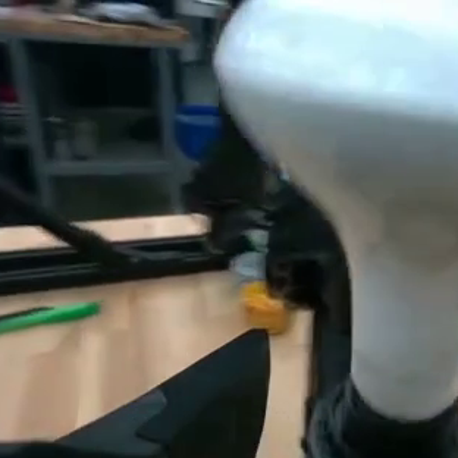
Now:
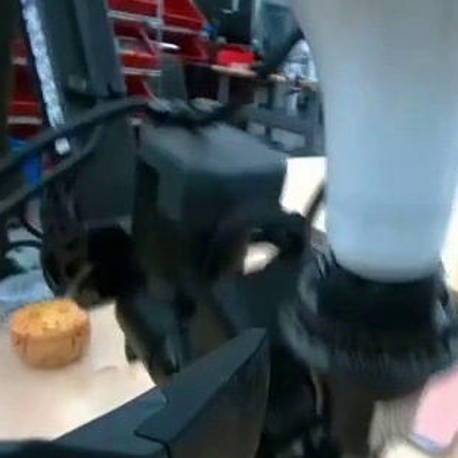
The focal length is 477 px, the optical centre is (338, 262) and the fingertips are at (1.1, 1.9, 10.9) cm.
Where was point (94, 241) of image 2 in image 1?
[297, 270]
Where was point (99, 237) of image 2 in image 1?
[301, 267]
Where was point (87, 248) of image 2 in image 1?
[291, 274]
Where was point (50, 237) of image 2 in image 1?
[271, 253]
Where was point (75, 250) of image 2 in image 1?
[284, 271]
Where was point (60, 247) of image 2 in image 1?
[275, 265]
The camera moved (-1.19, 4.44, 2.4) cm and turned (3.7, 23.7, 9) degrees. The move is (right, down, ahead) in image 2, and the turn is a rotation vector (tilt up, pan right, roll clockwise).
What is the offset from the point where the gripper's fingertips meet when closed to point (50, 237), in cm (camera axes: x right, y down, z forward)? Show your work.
Same point in image 1: (271, 253)
Lens distortion: small
With the camera's turn undone = (271, 253) rotated by (-3.7, -23.7, -9) degrees = (46, 315)
Disparity in y = 315 - 237 = 78 px
Pixels from centre = 315 - 262 = 53 px
Depth = (focal length · move down - pixels from centre · move ahead) / disparity = (477 · 4.44 - 53 · 2.4) / 78 = (2117.88 - 127.2) / 78 = 1990.68 / 78 = 25.5 cm
Right of the camera = (x - centre x) · depth / focal length = (50 - 338) · 25.5 / 477 = -15.4 cm
Down from the camera = (y - centre y) · depth / focal length = (237 - 262) · 25.5 / 477 = -1.3 cm
From the fingertips = (right, down, depth) - fingertips = (-15.4, -1.3, 25.5) - (1.1, 1.9, 10.9) = (-16.5, -3.2, 14.6) cm
Would the fingertips close on that exact spot? no
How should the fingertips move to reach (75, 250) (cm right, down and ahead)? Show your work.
Same point in image 1: (284, 271)
Lens distortion: small
With the camera's turn undone = (284, 271) rotated by (-3.7, -23.7, -9) degrees = (66, 333)
Disparity in y = 333 - 250 = 83 px
Pixels from centre = 333 - 262 = 71 px
Depth = (focal length · move down - pixels from centre · move ahead) / disparity = (477 · 4.44 - 71 · 2.4) / 83 = (2117.88 - 170.4) / 83 = 1947.48 / 83 = 23.5 cm
Right of the camera = (x - centre x) · depth / focal length = (75 - 338) · 23.5 / 477 = -13.0 cm
Down from the camera = (y - centre y) · depth / focal length = (250 - 262) · 23.5 / 477 = -0.6 cm
From the fingertips = (right, down, depth) - fingertips = (-13.0, -0.6, 23.5) - (1.1, 1.9, 10.9) = (-14.1, -2.5, 12.6) cm
Would the fingertips close on that exact spot? no
